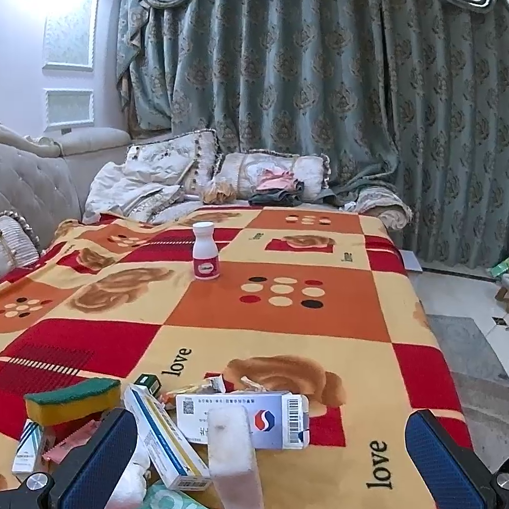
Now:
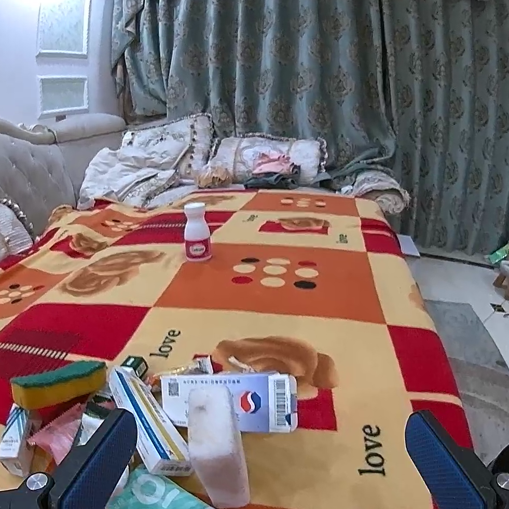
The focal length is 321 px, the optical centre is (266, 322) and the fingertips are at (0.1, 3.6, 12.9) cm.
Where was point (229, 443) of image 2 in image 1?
[246, 460]
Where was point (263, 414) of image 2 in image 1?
[277, 432]
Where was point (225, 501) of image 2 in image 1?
out of view
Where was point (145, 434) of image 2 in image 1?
[162, 451]
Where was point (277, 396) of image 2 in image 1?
[290, 415]
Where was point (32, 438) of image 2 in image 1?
[47, 454]
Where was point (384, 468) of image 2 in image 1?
[391, 482]
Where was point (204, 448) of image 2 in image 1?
[223, 465]
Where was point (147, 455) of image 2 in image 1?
[164, 472]
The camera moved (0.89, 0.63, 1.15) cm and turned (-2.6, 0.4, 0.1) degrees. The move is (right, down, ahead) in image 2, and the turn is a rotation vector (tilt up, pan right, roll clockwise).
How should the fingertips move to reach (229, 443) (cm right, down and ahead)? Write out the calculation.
Same point in image 1: (246, 460)
Lens distortion: too large to triangulate
Estimated depth ≈ 17.1 cm
Right of the camera ≈ -2.1 cm
Down from the camera ≈ 6.8 cm
From the fingertips = (right, down, depth) − fingertips = (-2.1, 6.8, 17.1) − (0.1, 3.6, 12.9) = (-2.2, 3.2, 4.2) cm
Between the fingers? no
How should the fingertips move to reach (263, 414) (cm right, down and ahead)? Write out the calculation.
Same point in image 1: (277, 432)
Lens distortion: small
Corrected for the turn = (277, 432) rotated by (2.6, -0.4, -0.1) degrees = (275, 416)
Shift in x = 275 − 263 = 12 px
Pixels from centre = 275 − 266 = 9 px
Depth = (focal length × move right − pixels from centre × move ahead) ÷ shift = (321 × 0.89 − 9 × 1.15) ÷ 12 = (285.69 − 10.35) ÷ 12 = 275.34 ÷ 12 = 22.9 cm
Right of the camera ≈ -0.2 cm
Down from the camera ≈ 6.8 cm
From the fingertips = (right, down, depth) − fingertips = (-0.2, 6.8, 22.9) − (0.1, 3.6, 12.9) = (-0.3, 3.2, 10.0) cm
Between the fingers? no
